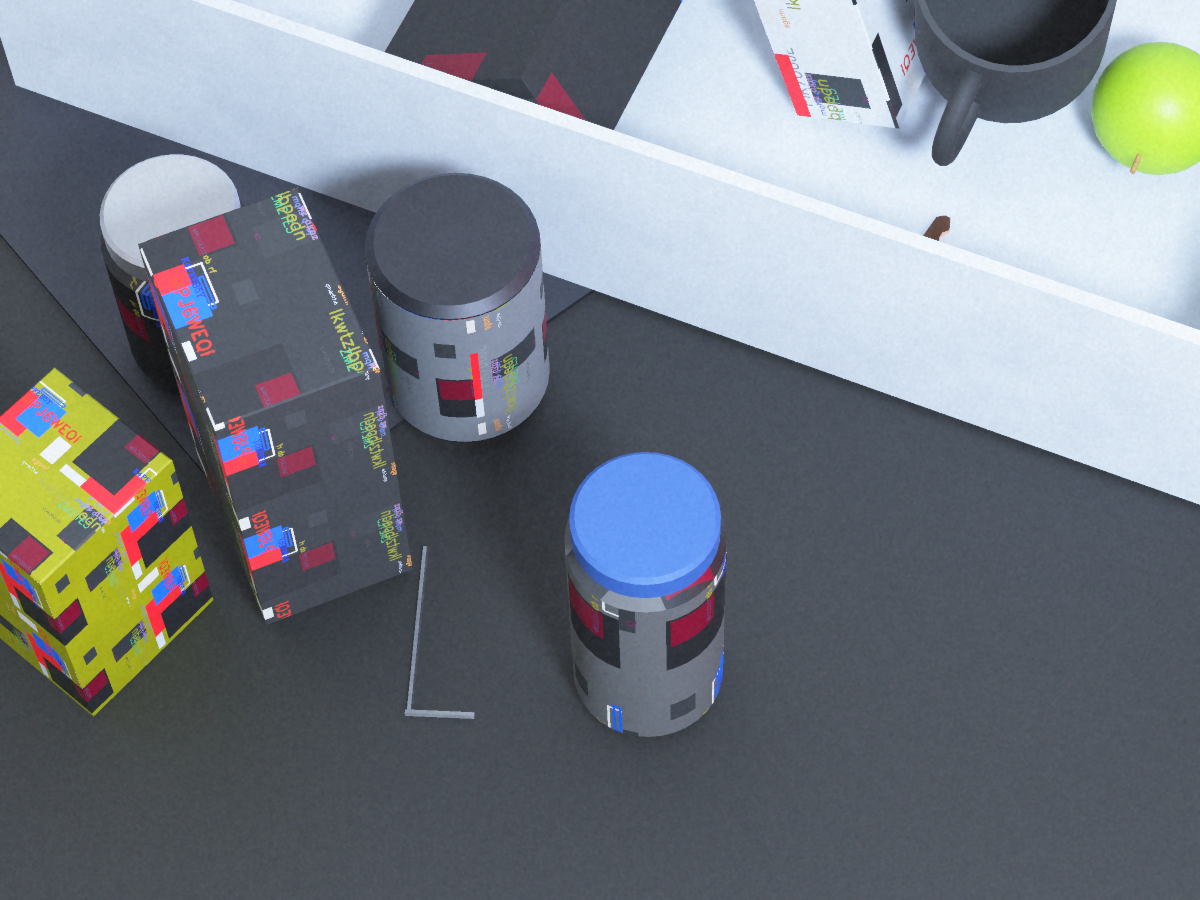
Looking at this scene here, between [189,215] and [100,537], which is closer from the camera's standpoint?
[100,537]

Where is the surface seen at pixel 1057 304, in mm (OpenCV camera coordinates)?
(188, -60, 1228)

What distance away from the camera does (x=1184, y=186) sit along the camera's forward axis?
139.0 cm

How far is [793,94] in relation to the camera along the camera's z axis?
140.2 cm

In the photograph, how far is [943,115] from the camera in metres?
1.297

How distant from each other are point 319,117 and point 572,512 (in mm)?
282

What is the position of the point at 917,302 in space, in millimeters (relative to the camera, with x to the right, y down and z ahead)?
(135, -63, 1270)

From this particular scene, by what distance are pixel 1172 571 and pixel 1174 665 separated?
45mm

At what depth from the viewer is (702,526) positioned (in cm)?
115.2

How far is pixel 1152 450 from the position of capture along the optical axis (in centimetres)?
128.9

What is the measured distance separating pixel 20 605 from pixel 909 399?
402 mm

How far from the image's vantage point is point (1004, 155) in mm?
1401

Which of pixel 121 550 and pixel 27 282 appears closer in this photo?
pixel 121 550

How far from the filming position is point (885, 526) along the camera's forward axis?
1.311 metres

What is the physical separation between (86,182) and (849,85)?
14.18 inches

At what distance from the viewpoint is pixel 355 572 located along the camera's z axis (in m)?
1.283
